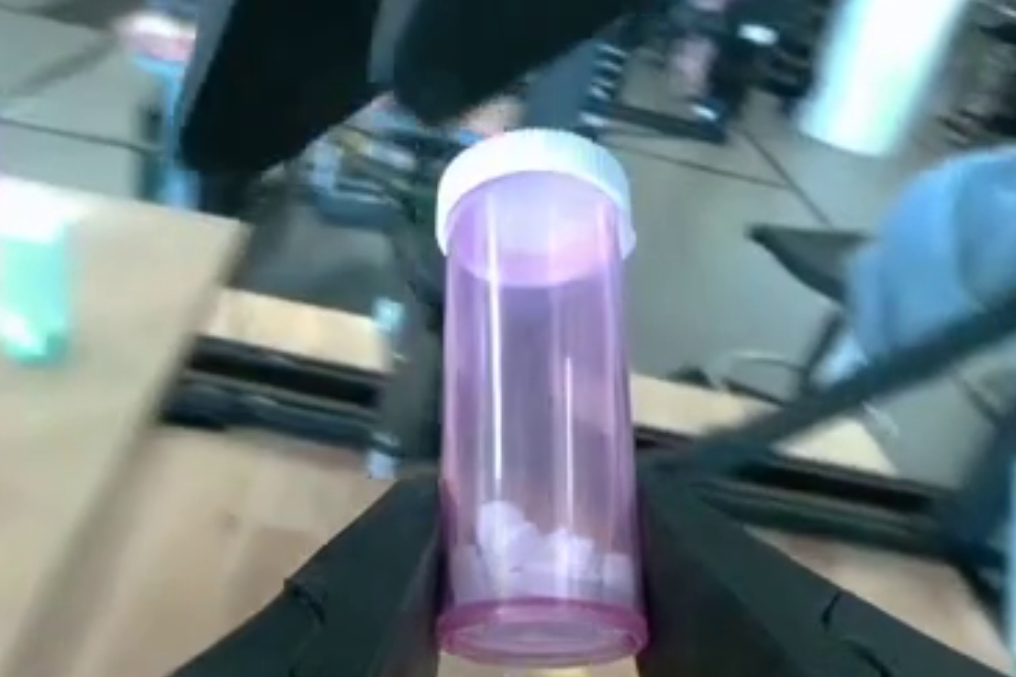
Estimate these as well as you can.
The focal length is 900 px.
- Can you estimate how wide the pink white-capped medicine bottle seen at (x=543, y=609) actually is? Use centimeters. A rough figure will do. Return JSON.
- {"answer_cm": 2}
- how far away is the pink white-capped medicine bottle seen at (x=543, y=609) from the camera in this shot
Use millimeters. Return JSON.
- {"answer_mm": 88}
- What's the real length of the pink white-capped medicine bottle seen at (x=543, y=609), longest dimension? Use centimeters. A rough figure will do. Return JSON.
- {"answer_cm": 7}
